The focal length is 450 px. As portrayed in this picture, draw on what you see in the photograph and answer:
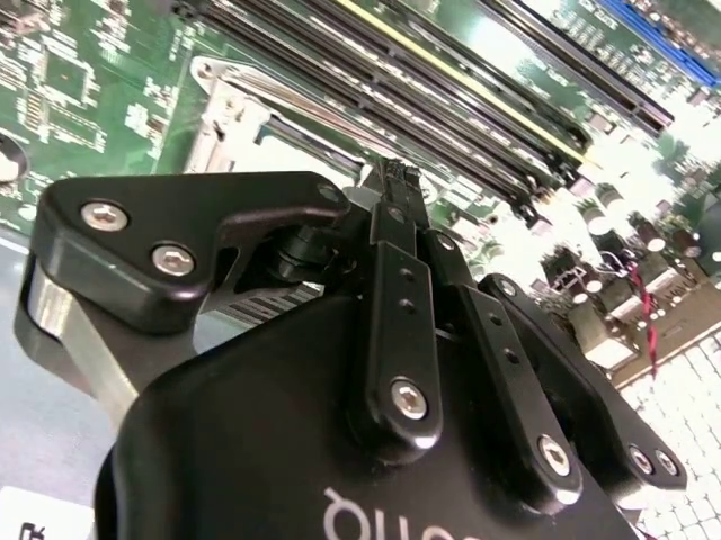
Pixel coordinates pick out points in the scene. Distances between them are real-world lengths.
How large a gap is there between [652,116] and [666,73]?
0.62 inches

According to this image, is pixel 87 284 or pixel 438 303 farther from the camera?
pixel 438 303

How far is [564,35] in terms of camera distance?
14.1 centimetres

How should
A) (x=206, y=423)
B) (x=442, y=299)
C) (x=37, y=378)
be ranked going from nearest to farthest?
(x=206, y=423) → (x=442, y=299) → (x=37, y=378)

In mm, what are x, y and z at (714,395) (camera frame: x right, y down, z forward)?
(132, 47, 163)

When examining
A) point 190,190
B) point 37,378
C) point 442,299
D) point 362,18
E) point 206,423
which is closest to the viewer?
point 206,423

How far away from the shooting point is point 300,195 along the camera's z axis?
0.11 m

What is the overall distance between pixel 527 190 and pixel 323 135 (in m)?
0.08

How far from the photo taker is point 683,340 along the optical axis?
0.18m

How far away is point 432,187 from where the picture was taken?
0.601ft

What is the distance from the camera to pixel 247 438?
0.06m

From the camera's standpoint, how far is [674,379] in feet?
0.58

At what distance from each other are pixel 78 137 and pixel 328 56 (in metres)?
0.11

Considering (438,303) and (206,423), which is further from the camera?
(438,303)

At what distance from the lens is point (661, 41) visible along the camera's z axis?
0.14 m

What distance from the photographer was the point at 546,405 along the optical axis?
8.4cm

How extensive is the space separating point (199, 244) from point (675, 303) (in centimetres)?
20.1

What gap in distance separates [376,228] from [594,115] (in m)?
0.10

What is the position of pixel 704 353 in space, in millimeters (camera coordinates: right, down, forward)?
(136, 34, 173)

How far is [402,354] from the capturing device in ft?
0.25

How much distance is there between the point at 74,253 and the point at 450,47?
132 mm

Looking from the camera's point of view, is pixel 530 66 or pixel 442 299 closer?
pixel 442 299

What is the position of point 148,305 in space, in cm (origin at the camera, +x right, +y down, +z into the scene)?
(-3.3, 0.6, 7.0)
